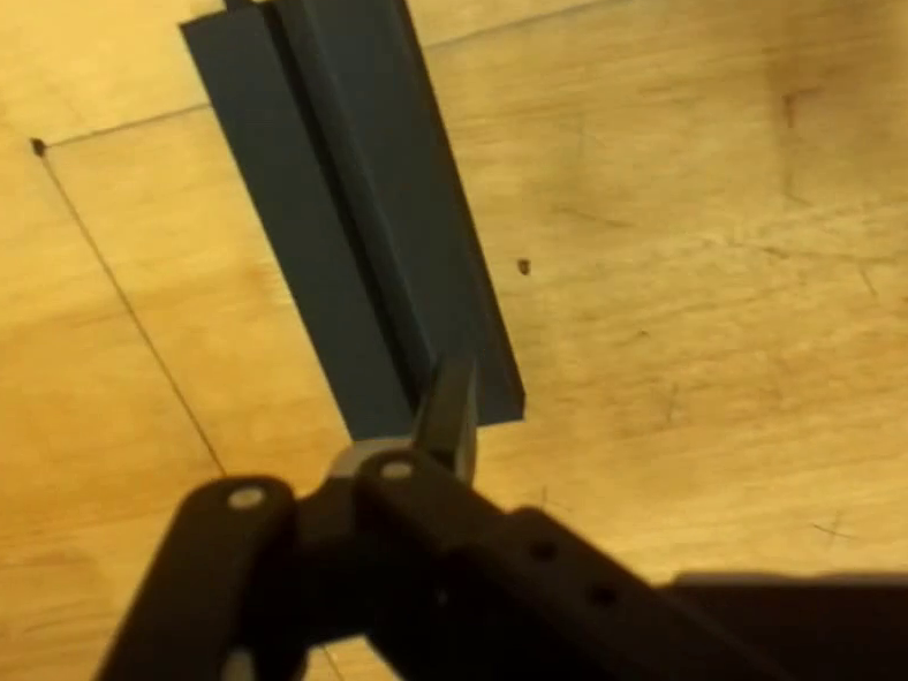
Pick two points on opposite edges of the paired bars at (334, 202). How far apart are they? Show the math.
Real size ≈ 6.5 cm
Edge pixels: (262, 225), (456, 165)
Size in the image = sqrt((456 - 262)^2 + (225 - 165)^2) = 203 px
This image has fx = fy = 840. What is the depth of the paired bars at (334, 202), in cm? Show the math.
Distance = focal length * real size / size in the image = 840 * 6.5 / 203 = 26.9 cm
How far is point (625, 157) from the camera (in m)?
0.265
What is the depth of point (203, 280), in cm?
29.6
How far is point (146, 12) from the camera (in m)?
0.256
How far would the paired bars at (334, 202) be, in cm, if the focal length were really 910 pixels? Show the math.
Distance = focal length * real size / size in the image = 910 * 6.5 / 203 = 29.1 cm
